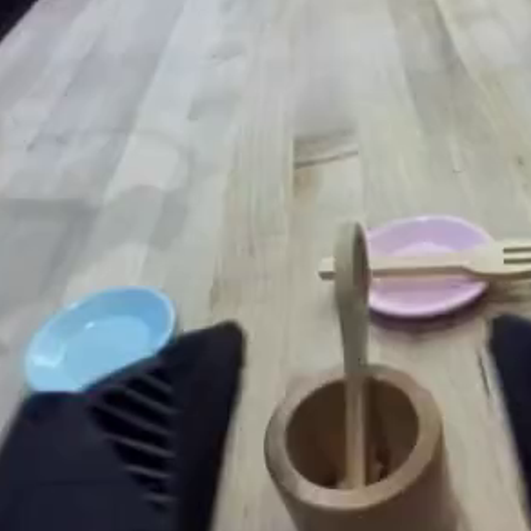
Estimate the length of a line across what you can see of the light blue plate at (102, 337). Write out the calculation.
True size ≈ 8.0 cm
Edges: (23, 373), (170, 300)
Size in pixels = sqrt((170 - 23)^2 + (373 - 300)^2) = 164 px
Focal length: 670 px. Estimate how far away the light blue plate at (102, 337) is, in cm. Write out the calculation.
Depth = focal length * true size / size in pixels = 670 * 8.0 / 164 = 32.7 cm
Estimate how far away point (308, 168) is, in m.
0.46
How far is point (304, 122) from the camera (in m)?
0.51
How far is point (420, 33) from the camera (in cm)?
59.7
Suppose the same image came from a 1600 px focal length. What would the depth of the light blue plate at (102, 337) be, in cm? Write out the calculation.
Depth = focal length * true size / size in pixels = 1600 * 8.0 / 164 = 78.0 cm
